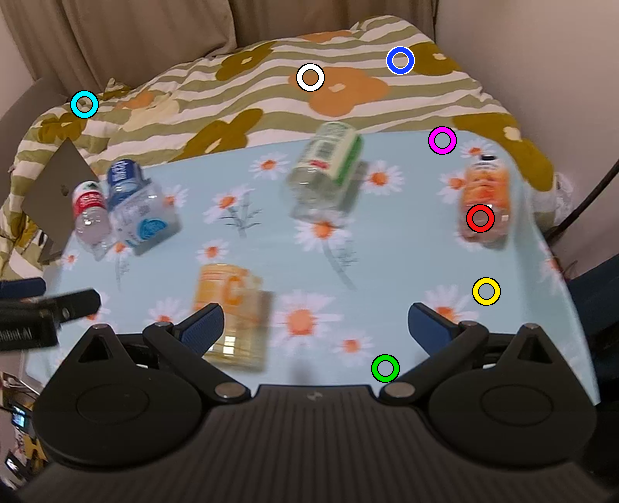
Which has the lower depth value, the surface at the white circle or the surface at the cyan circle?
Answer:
the surface at the white circle
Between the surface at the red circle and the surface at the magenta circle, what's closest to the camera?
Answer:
the surface at the red circle
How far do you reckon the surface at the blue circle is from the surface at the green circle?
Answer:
approximately 94.2 cm
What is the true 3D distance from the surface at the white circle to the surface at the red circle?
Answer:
approximately 72.9 cm
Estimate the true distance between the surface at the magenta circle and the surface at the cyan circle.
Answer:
approximately 154.9 cm
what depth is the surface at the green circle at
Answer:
approximately 22.6 cm
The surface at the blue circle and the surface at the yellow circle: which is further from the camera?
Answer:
the surface at the blue circle
